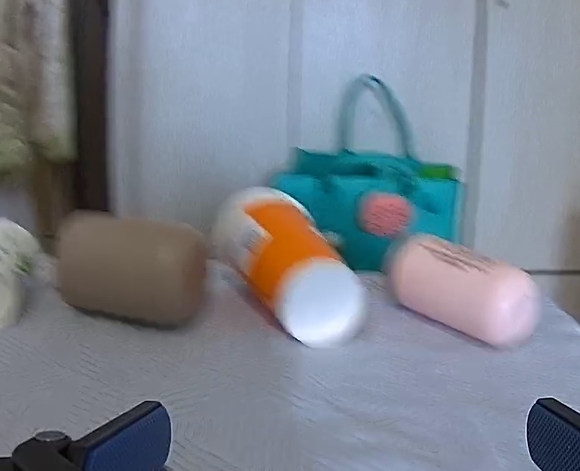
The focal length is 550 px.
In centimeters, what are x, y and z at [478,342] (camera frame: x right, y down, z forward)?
(13.6, 7.7, 38.0)

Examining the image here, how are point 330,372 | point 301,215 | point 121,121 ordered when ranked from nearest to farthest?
1. point 330,372
2. point 301,215
3. point 121,121

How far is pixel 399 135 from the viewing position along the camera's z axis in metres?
1.007

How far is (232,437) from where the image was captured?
0.881ft

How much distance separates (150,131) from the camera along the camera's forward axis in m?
1.010

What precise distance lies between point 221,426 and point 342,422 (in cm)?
6.5

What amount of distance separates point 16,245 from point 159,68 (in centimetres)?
64.5

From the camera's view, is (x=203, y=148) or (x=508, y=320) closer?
(x=508, y=320)

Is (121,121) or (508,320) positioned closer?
(508,320)

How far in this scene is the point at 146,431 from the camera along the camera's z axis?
4.38 inches

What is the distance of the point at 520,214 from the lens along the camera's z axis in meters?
1.059

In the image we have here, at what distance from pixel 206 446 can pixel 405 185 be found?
0.645 meters

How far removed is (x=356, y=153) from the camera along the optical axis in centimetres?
101.2

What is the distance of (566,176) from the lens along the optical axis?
1.039m

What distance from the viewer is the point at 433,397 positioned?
0.310 m

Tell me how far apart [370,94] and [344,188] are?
0.253 meters

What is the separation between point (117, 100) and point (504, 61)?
2.422 ft

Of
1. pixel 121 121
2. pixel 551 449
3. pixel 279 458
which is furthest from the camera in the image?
pixel 121 121

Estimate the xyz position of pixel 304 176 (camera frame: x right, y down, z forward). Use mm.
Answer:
(23, -94, 894)

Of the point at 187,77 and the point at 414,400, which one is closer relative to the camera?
the point at 414,400

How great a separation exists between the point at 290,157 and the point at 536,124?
0.491 m

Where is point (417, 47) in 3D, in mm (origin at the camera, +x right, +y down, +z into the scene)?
(230, -354, 976)

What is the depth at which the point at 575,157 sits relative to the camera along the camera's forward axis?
3.377 ft
